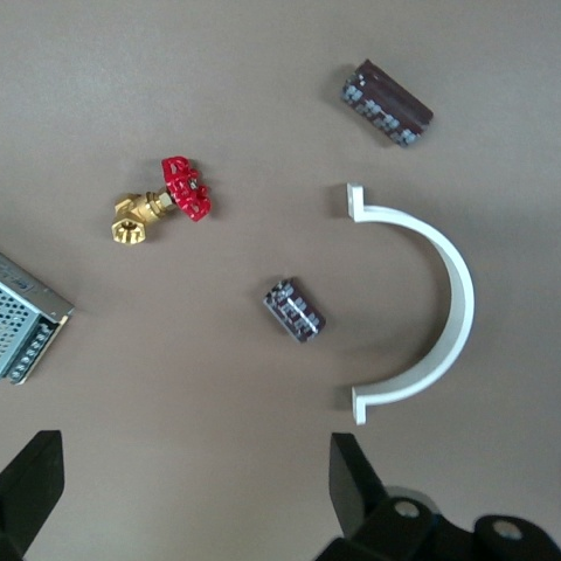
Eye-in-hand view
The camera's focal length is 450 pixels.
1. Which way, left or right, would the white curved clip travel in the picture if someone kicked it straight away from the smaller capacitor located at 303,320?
right
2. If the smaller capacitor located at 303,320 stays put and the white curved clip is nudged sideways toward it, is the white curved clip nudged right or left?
left
